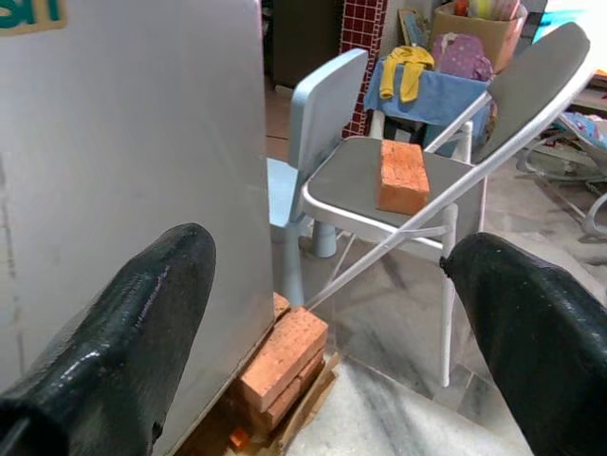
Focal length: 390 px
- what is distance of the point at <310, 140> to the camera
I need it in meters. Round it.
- 0.77 m
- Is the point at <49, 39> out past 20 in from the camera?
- nope
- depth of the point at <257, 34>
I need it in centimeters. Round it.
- 44 cm
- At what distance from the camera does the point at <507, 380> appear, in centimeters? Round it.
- 8 cm
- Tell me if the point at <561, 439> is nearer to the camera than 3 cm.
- nope
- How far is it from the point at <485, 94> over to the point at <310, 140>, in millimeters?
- 452 mm
